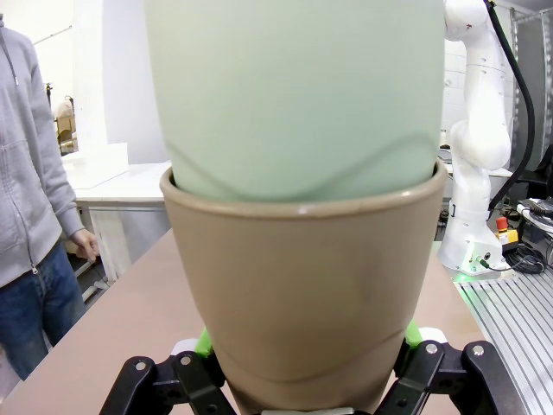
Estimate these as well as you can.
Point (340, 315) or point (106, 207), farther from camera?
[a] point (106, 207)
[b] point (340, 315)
[a]
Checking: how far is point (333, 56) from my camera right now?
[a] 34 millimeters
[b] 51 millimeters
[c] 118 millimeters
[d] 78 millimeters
[b]
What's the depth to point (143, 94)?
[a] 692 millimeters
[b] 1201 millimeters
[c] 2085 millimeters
[c]
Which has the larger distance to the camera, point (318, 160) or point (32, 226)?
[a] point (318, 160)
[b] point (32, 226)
[b]
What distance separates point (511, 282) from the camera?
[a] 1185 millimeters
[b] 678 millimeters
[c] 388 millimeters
[b]
